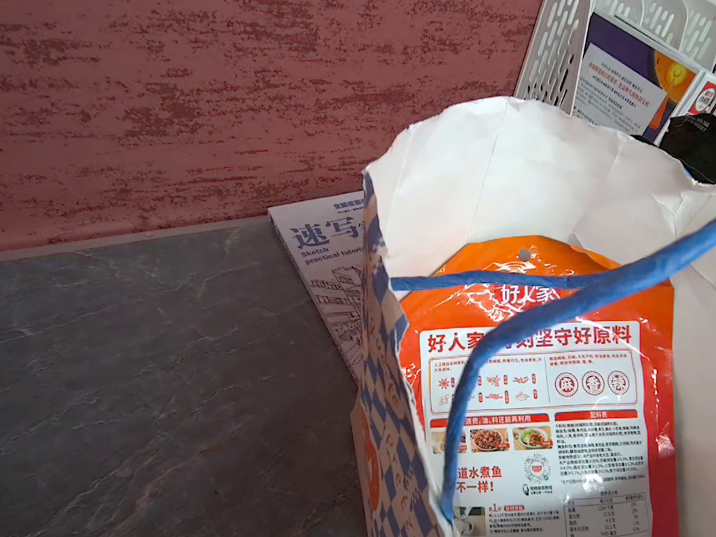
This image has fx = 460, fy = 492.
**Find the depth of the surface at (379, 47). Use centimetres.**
54.8

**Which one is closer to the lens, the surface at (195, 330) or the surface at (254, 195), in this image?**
surface at (195, 330)

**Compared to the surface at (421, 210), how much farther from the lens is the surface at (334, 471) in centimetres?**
11.8

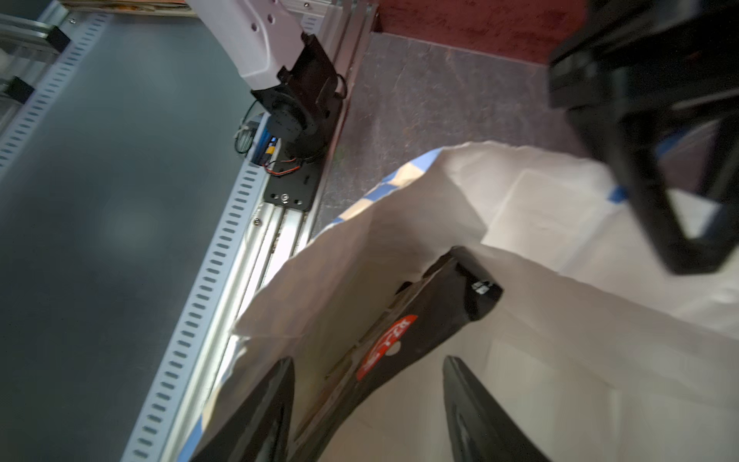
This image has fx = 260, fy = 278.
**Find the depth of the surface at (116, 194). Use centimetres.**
37.9

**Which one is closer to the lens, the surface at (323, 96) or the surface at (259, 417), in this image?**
surface at (259, 417)

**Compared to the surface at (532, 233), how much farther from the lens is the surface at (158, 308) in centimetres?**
21.1

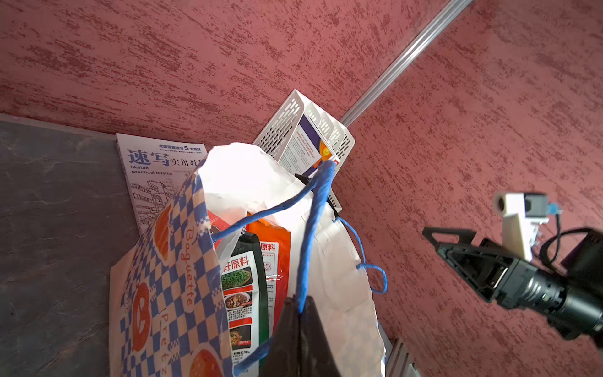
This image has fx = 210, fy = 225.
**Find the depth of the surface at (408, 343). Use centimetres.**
72.5

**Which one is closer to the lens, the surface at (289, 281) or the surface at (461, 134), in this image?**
surface at (289, 281)

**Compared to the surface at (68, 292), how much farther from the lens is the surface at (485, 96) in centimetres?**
36.3

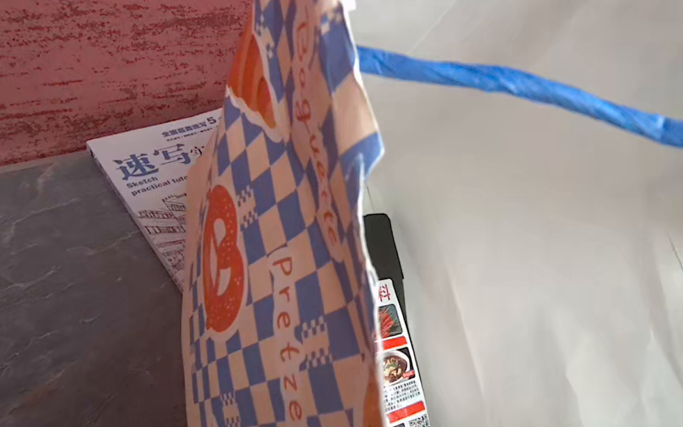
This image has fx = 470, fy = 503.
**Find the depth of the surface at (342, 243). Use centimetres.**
10.1

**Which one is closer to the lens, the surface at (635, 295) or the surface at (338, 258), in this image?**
surface at (338, 258)

